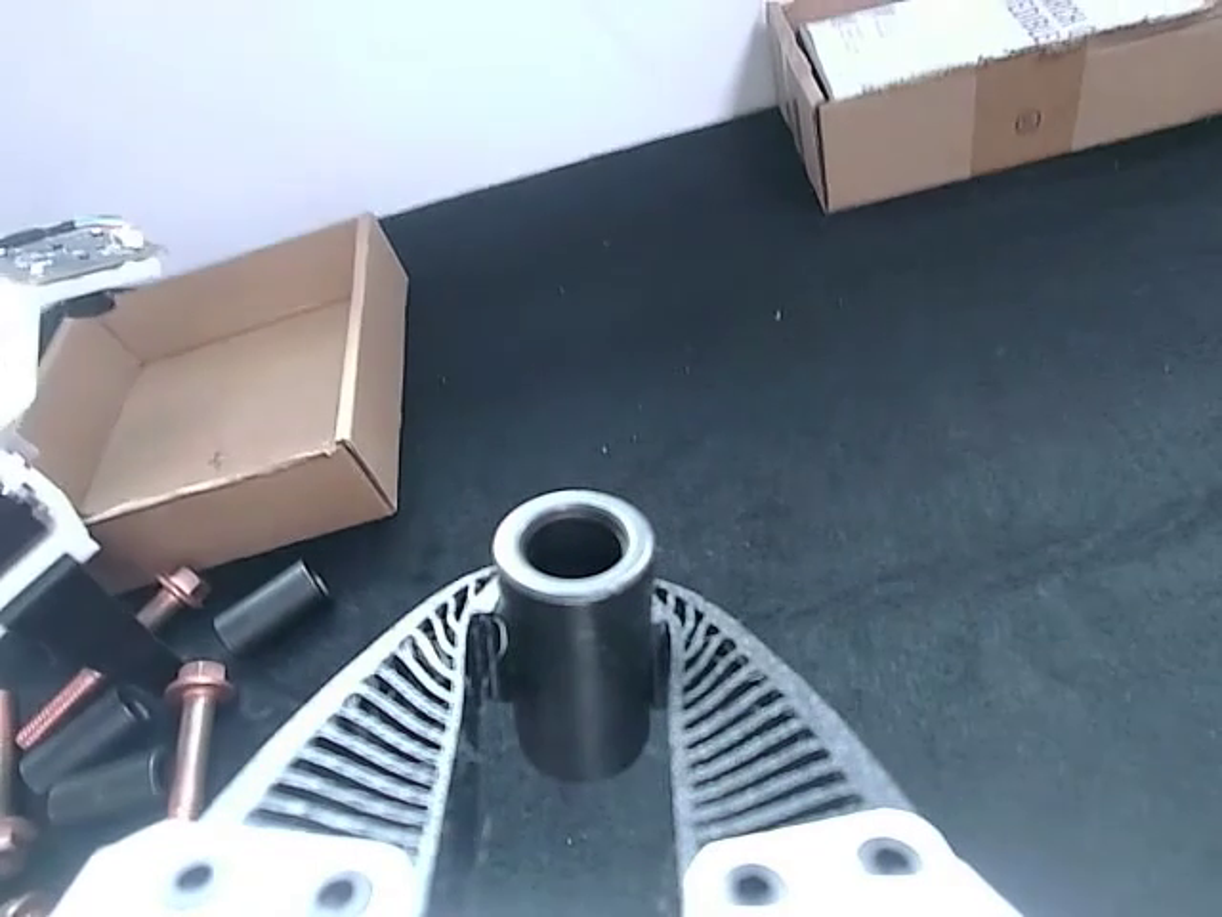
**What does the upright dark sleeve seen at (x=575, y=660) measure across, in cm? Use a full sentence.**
A grasp on the upright dark sleeve seen at (x=575, y=660) requires a jaw opening of about 2cm.

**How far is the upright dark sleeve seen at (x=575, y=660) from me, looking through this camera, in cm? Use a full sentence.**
In camera coordinates, the upright dark sleeve seen at (x=575, y=660) has a depth of 11cm.

